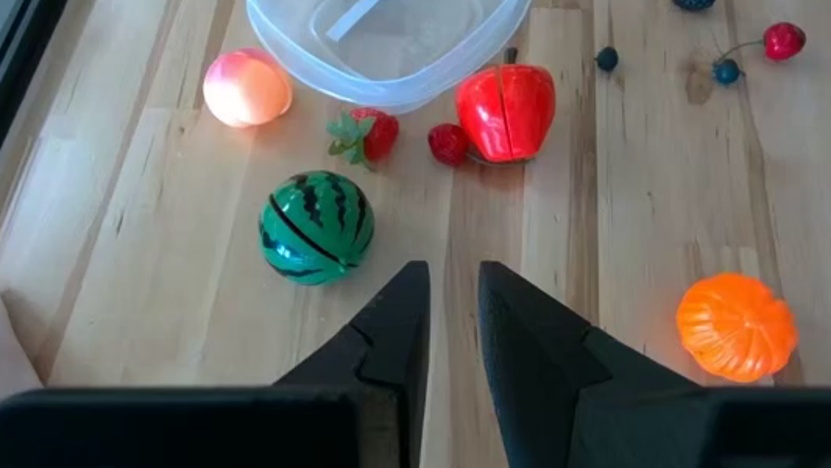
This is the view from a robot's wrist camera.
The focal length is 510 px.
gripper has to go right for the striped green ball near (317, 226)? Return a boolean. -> False
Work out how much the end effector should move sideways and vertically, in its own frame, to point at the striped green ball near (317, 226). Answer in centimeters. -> left 6.0, then down 4.2
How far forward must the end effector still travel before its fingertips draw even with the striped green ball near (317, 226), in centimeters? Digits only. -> 13.4
